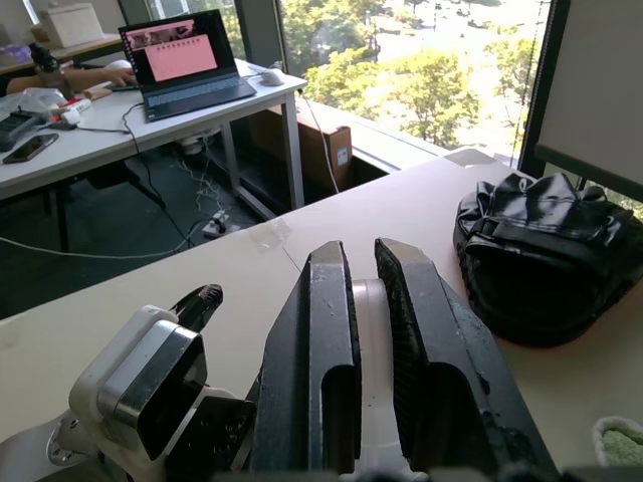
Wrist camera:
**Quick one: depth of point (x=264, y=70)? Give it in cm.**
Its depth is about 130.7 centimetres.

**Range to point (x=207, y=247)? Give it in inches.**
Approximately 23.3 inches.

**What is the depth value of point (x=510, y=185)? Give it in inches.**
Close to 18.2 inches.

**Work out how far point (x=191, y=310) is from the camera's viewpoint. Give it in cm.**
About 17.8 centimetres from the camera.

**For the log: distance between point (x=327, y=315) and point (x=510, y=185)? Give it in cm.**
Looks like 46.2 centimetres.

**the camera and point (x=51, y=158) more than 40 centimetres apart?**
yes

